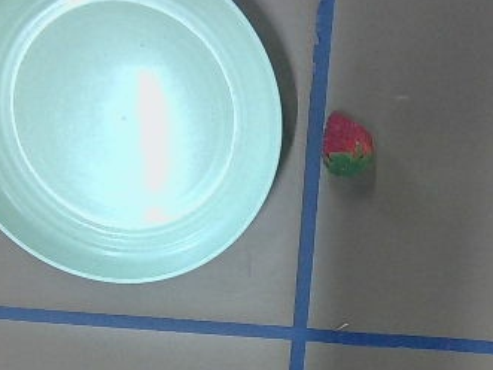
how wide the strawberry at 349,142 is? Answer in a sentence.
From the image, the width of the strawberry at 349,142 is estimated at 30 mm.

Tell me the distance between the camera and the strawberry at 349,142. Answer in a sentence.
The camera sees the strawberry at 349,142 at a depth of 402 mm.

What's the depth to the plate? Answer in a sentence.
From the viewpoint of this photo, the plate is 420 mm away.

